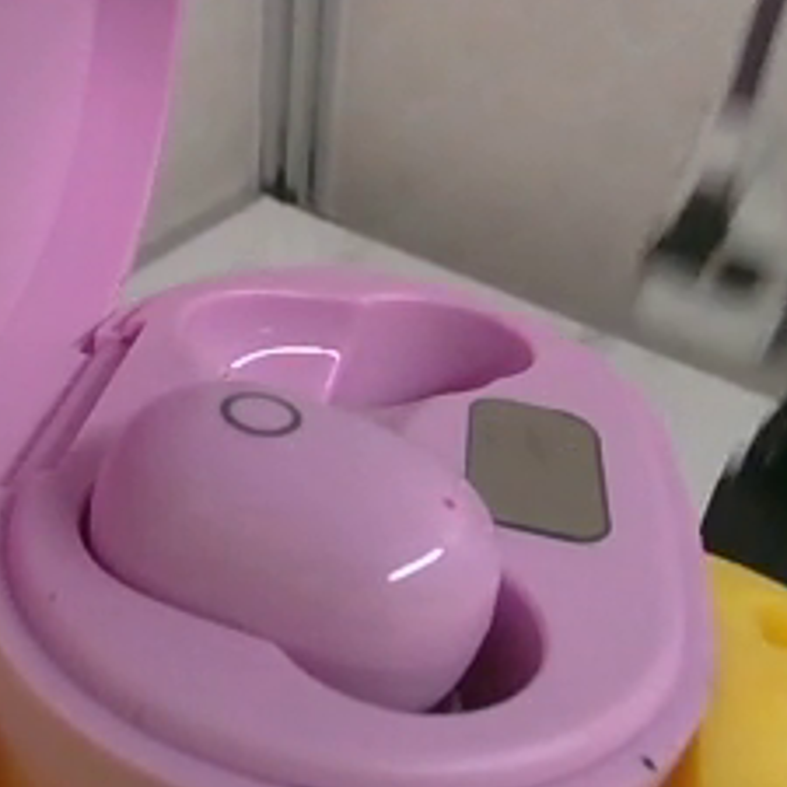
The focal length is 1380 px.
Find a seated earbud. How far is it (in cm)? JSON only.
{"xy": [285, 536], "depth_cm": 6.7}
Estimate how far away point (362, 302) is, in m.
0.106
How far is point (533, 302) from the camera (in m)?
0.861
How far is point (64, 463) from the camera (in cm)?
8.0
